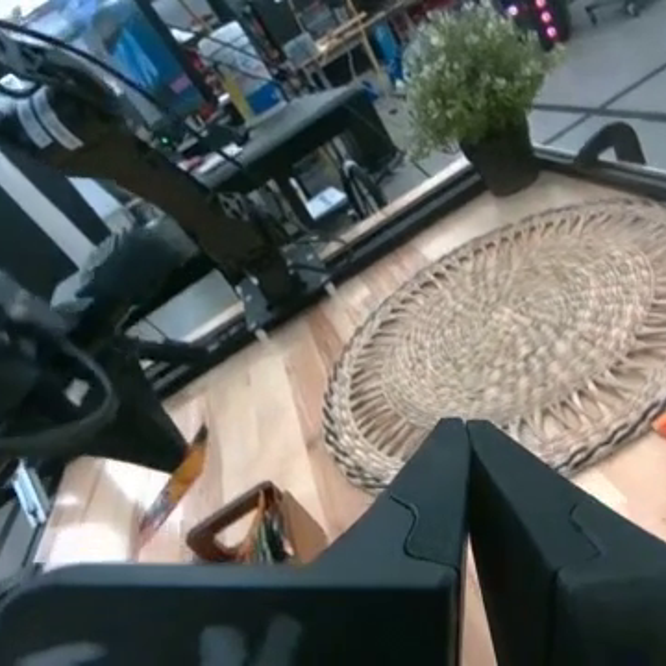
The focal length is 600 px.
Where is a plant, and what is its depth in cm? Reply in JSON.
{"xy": [476, 61], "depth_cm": 63.8}
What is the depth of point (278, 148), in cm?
117.2
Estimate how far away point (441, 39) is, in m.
0.651
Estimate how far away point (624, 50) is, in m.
4.005
